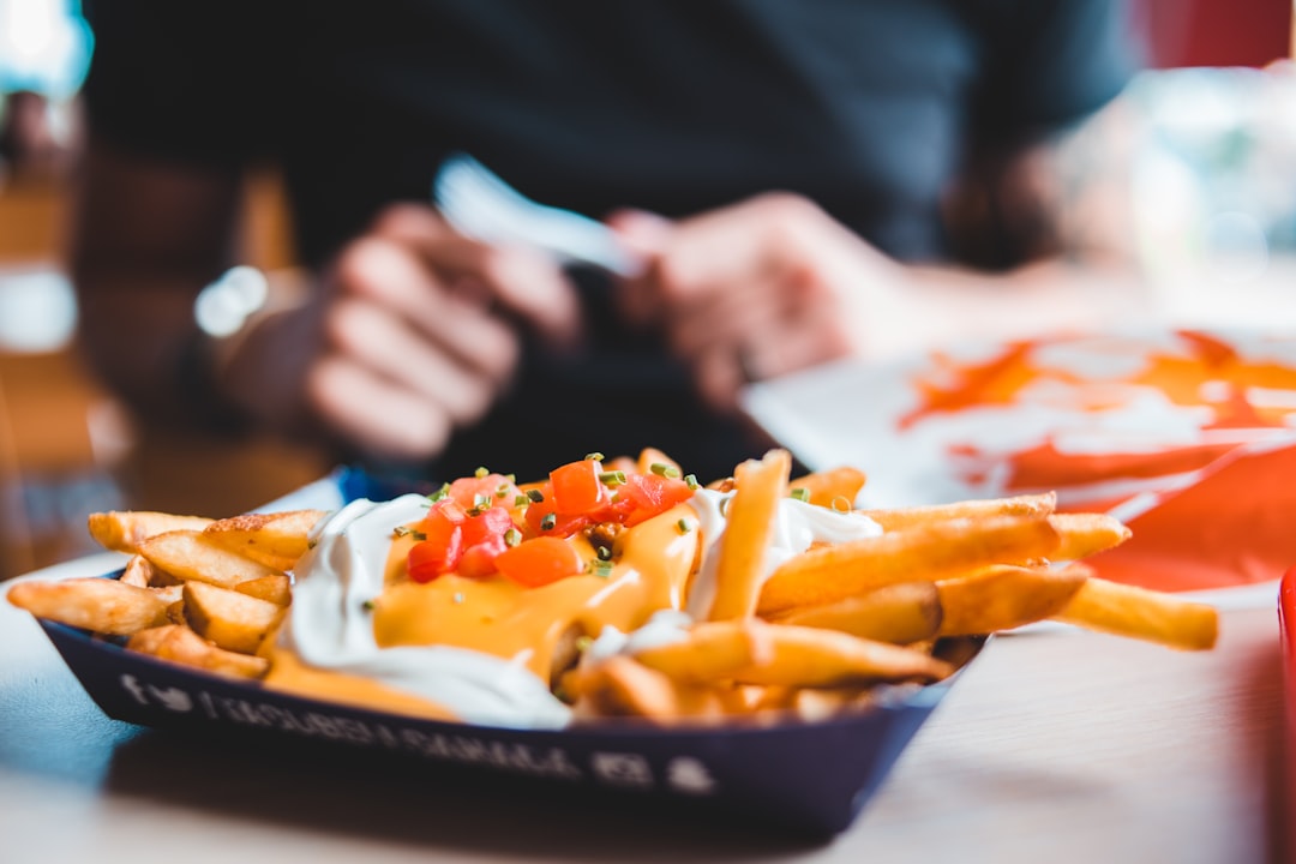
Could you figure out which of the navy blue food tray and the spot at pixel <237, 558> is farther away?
It's the spot at pixel <237, 558>.
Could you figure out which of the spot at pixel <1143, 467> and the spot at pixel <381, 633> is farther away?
It's the spot at pixel <1143, 467>.
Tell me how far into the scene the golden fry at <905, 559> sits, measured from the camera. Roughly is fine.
I'd say 0.32 m.
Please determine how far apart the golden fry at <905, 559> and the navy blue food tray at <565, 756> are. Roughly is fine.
approx 0.08 m
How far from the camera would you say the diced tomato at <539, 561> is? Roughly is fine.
I'd estimate 0.32 m.
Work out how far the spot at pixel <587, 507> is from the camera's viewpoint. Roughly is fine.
That's 0.35 m.
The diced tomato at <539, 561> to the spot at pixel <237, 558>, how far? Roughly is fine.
Somewhere around 0.08 m.
